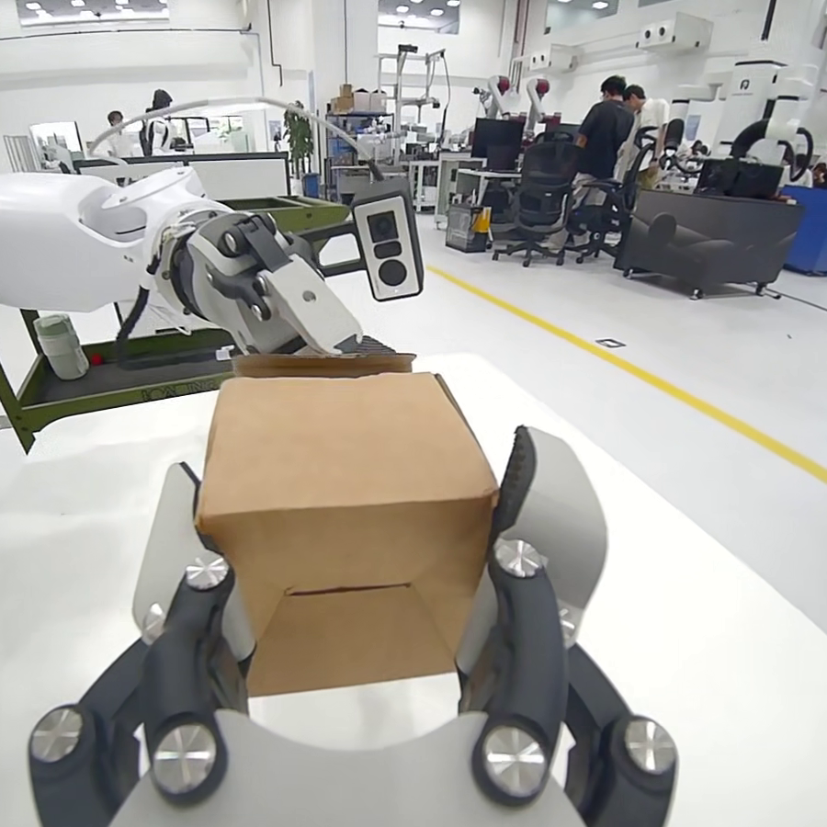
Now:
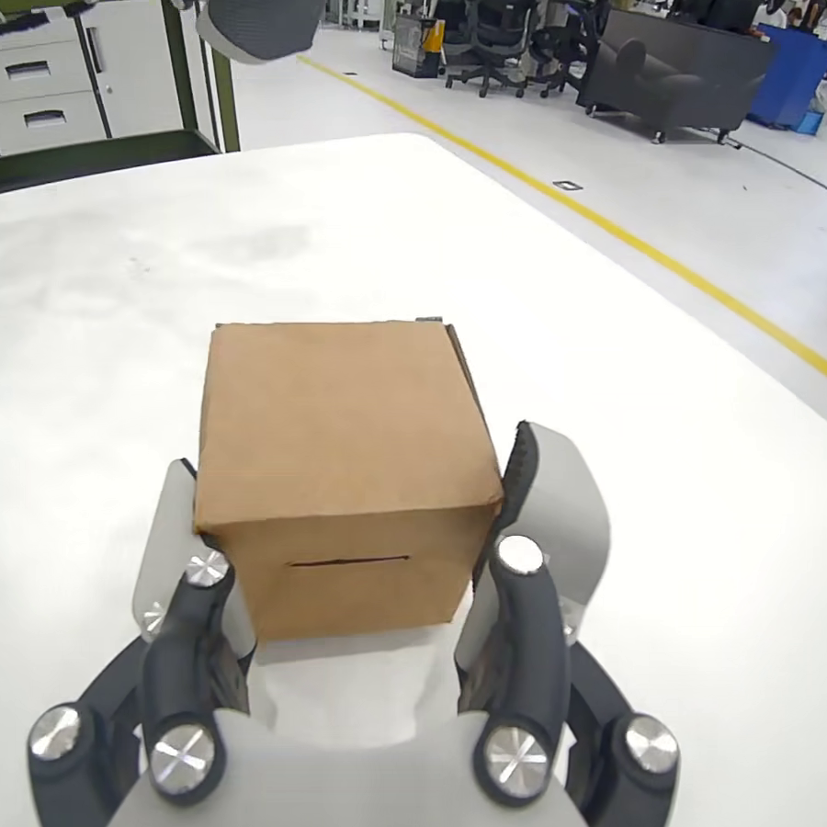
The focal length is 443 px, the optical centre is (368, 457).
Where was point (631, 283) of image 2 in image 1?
[661, 510]
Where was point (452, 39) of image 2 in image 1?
[497, 220]
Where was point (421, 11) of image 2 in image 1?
[470, 200]
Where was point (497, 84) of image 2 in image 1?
[539, 255]
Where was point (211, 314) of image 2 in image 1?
hidden
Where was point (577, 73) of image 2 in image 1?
[612, 242]
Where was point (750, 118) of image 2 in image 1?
[787, 269]
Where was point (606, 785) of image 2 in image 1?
on the gripper
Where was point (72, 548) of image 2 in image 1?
hidden
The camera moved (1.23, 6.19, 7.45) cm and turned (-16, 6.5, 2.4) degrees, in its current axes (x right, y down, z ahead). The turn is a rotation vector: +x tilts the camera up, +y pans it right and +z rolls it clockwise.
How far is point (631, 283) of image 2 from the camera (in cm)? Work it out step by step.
Match in image 1: (661, 510)
Lens distortion: too large to triangulate
Estimated depth ≈ 32.9 cm
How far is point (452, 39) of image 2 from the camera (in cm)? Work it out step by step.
Match in image 1: (497, 220)
Lens distortion: too large to triangulate
Estimated depth ≈ 373.5 cm
